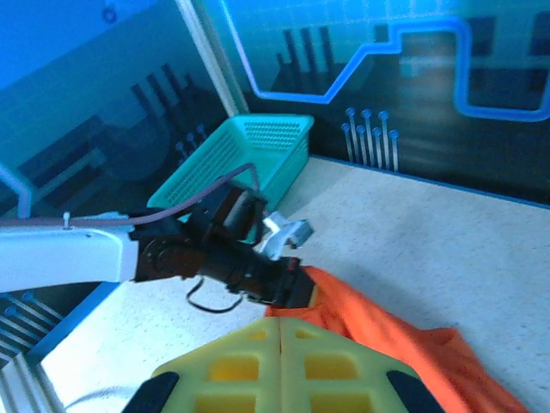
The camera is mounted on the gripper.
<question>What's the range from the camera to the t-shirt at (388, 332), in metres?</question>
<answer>0.398 metres</answer>
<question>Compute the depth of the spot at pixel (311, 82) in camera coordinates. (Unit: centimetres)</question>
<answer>69.9 centimetres</answer>
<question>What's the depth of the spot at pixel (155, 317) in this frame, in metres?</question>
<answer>0.634 metres</answer>
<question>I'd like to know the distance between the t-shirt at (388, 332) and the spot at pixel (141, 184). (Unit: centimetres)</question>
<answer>61.8 centimetres</answer>
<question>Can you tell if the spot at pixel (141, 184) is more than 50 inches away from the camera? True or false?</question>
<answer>False</answer>
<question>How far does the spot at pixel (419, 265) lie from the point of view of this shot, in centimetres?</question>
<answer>53.9 centimetres</answer>
